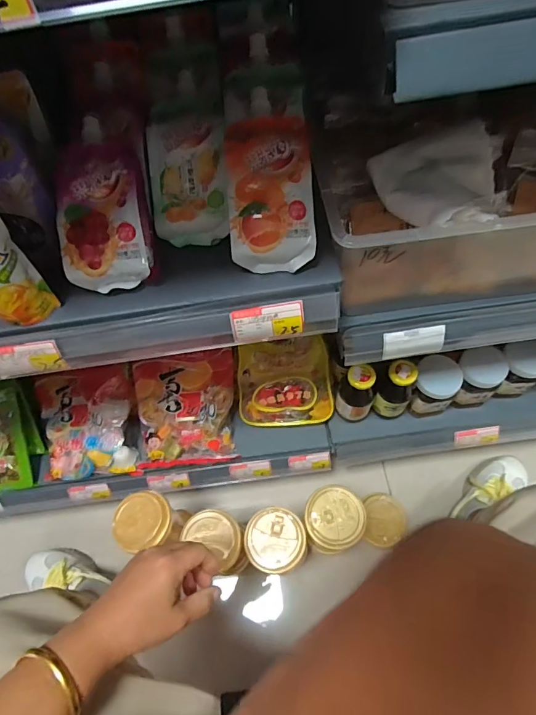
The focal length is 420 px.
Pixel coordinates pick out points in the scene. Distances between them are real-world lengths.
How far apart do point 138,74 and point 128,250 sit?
19.8 cm

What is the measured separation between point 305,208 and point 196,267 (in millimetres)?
127

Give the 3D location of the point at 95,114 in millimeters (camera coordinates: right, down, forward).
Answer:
(-173, -243, 425)

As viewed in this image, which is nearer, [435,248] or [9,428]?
[435,248]

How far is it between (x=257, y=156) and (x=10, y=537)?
917mm

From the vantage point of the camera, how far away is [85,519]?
922mm

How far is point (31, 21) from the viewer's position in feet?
0.60

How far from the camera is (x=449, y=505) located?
32.70 inches

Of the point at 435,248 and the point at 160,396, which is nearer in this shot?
the point at 435,248

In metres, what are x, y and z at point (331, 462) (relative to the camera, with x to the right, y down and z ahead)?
(0.115, 0.189, 0.765)

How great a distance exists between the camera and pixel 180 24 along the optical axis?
1.468 ft

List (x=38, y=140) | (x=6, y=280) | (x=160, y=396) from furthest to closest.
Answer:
(x=160, y=396) → (x=38, y=140) → (x=6, y=280)

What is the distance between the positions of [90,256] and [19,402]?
444mm

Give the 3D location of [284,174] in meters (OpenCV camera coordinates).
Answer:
(0.015, -0.170, 0.394)

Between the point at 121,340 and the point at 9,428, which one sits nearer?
the point at 121,340

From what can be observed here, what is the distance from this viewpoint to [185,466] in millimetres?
742

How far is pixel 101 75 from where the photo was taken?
43.8 centimetres

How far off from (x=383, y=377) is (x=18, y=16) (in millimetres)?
590

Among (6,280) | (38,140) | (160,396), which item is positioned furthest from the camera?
(160,396)

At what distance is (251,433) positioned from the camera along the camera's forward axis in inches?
30.73

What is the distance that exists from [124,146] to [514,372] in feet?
2.13

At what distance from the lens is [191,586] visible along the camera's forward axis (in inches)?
17.05

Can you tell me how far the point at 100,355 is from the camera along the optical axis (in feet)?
1.47
